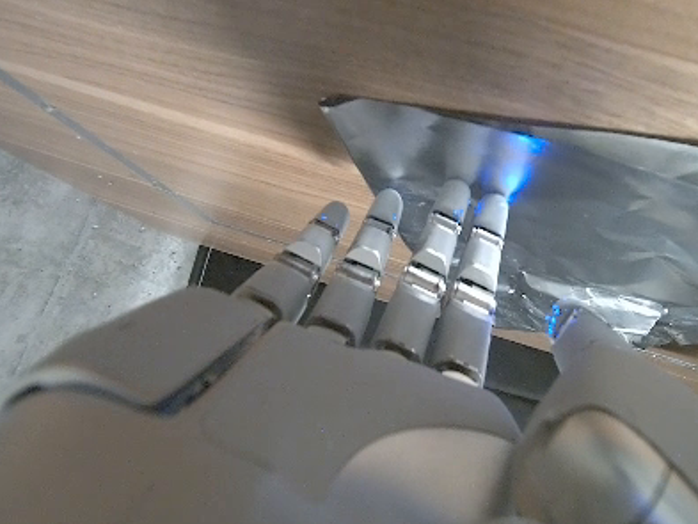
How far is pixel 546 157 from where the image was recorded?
125 millimetres

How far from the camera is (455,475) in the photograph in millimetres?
56

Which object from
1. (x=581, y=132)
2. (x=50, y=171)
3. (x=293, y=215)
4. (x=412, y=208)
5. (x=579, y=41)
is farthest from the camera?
(x=50, y=171)

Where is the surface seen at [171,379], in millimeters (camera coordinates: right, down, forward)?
(-26, 17, 66)

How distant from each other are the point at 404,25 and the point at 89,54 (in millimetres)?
158

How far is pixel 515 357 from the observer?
0.649 metres

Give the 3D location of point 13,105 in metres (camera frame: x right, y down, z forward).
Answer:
(-0.227, -0.101, 0.319)

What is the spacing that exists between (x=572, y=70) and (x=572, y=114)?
0.017 m

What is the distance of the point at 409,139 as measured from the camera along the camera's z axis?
146mm

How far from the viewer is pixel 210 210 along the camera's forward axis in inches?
17.43

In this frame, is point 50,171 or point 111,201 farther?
point 111,201

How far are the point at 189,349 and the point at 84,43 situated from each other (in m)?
0.173

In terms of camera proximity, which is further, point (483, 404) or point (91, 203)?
point (91, 203)

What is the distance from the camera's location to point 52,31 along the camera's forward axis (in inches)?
7.41

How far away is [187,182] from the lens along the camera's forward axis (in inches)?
13.98

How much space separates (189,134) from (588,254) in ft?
0.734

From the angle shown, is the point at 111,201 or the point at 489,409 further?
the point at 111,201

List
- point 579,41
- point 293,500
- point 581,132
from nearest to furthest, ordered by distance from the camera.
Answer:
point 293,500, point 579,41, point 581,132

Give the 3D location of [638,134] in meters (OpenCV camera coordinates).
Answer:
(0.086, -0.035, 0.104)

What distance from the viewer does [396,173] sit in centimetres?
16.4

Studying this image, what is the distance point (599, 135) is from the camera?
10.8 cm

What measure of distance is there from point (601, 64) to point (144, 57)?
17.4 centimetres
